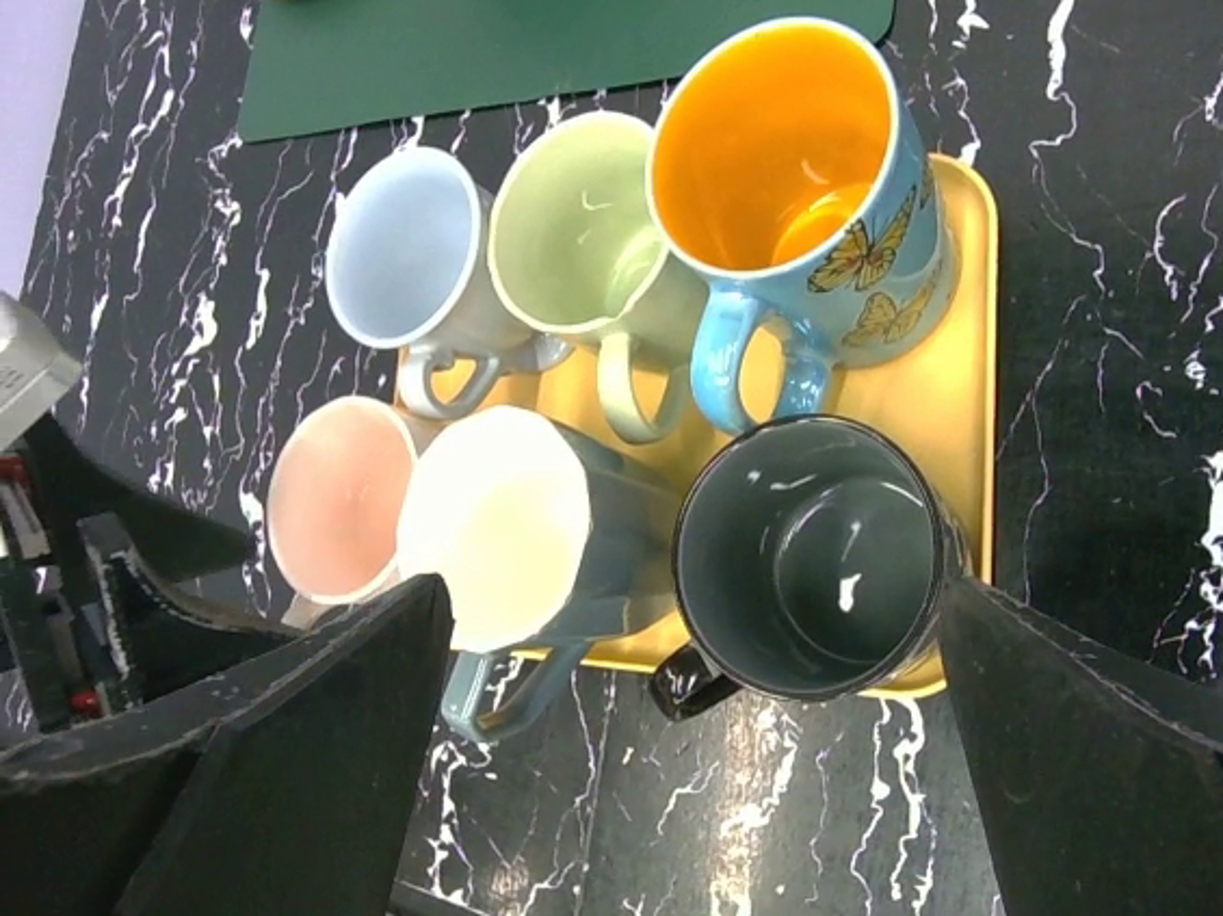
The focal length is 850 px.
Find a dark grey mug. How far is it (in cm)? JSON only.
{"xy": [819, 551], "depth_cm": 34.6}
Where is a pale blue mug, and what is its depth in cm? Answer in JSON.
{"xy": [795, 198], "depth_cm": 32.7}
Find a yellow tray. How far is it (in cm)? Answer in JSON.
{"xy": [931, 399], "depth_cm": 34.2}
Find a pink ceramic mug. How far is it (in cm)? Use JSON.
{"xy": [349, 462], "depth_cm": 36.7}
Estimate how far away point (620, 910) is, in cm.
37.2
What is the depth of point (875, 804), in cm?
33.2
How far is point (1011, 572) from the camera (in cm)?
32.3
